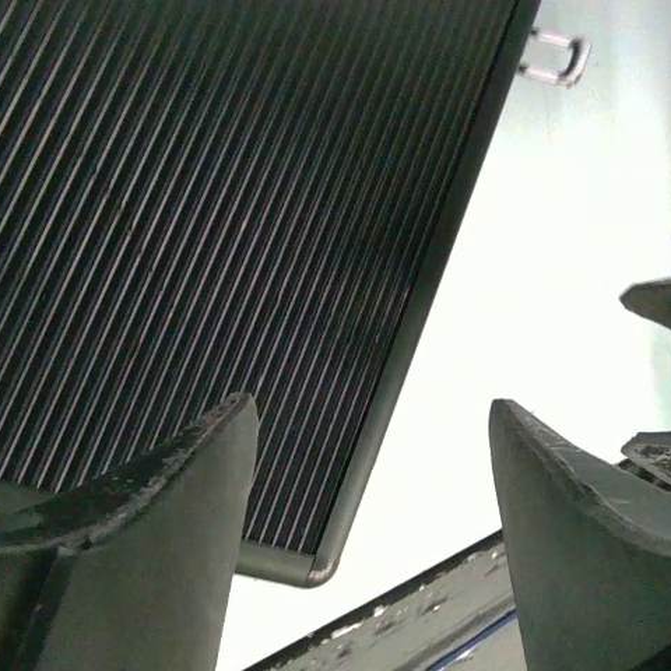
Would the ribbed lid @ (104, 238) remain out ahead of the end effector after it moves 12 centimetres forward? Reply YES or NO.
NO
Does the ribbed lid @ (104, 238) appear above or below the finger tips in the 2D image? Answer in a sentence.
The ribbed lid @ (104, 238) appears above the finger tips in the 2D image.
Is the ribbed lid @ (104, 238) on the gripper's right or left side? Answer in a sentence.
To line up with the ribbed lid @ (104, 238), the gripper must shift left.
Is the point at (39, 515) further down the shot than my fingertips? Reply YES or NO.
YES.
